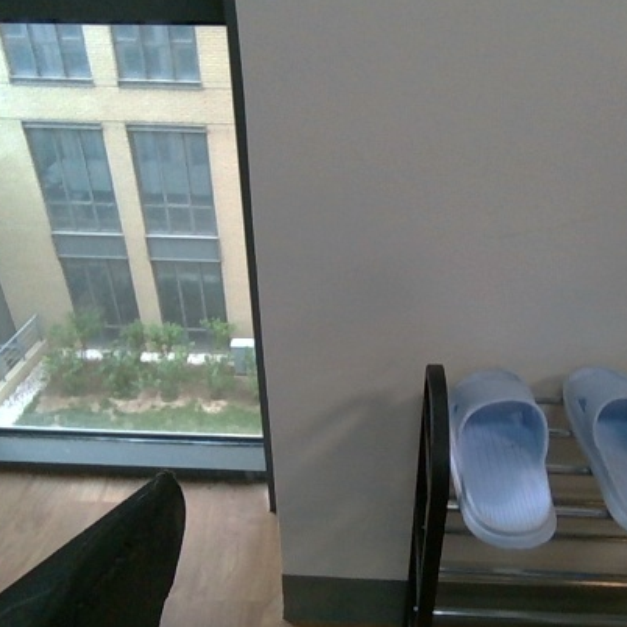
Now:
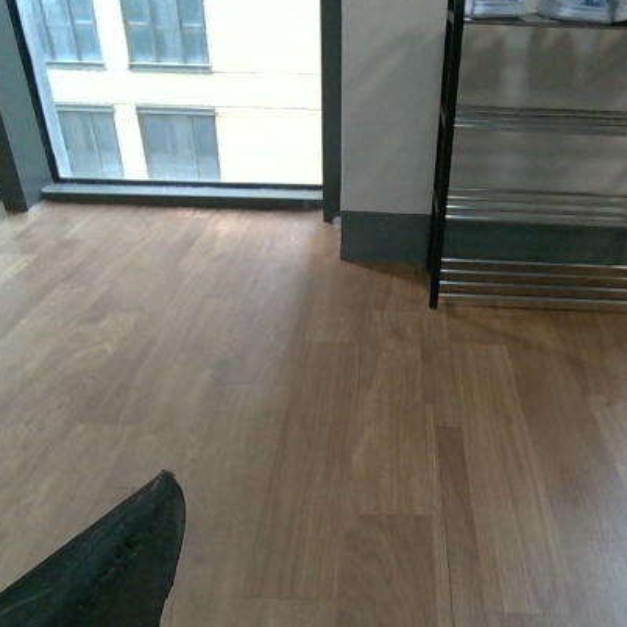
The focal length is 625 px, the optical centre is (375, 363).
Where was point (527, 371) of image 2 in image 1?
hidden
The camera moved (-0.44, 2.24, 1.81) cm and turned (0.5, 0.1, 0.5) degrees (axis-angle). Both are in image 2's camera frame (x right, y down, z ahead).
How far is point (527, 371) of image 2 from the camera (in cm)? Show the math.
Same point in image 1: hidden, so can't triangulate
Estimated depth: about 103.3 cm
